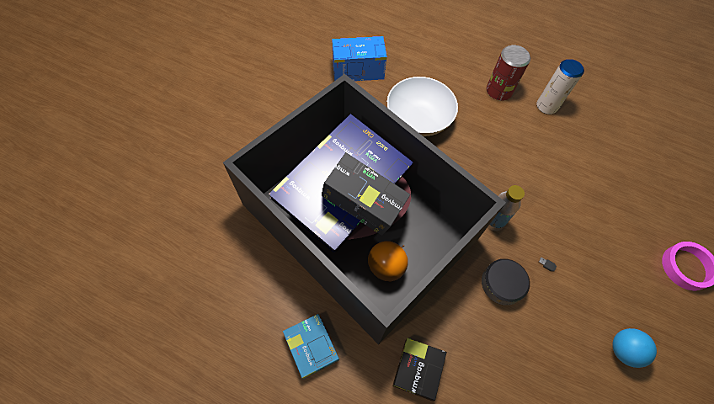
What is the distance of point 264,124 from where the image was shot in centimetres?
100.8

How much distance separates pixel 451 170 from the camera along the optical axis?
78.0cm

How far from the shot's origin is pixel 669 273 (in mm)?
863

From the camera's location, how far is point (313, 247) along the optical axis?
696 mm

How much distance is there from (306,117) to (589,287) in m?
0.65

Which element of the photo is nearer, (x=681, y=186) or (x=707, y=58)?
(x=681, y=186)

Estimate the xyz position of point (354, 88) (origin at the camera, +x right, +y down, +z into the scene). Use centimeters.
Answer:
(-0.4, -22.2, 84.5)

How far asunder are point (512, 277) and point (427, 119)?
41.4cm

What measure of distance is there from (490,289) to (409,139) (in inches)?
12.73

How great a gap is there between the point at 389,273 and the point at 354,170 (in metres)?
0.20

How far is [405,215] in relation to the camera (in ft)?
2.99

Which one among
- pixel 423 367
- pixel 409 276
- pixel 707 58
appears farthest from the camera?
pixel 707 58

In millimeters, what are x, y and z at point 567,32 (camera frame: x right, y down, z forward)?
(574, -462, 1172)

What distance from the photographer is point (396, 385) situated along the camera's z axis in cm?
73.8

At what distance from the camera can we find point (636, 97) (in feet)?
3.53

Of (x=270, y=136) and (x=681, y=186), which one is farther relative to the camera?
(x=681, y=186)

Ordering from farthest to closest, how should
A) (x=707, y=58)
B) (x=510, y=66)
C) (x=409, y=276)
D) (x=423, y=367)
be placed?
(x=707, y=58) → (x=510, y=66) → (x=409, y=276) → (x=423, y=367)

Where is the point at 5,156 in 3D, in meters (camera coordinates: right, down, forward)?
(-0.775, -0.099, 0.949)

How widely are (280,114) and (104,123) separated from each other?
1.327 feet

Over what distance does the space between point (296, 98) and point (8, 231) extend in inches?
26.13

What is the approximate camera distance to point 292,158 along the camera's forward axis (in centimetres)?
91.2

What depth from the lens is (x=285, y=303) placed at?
823mm
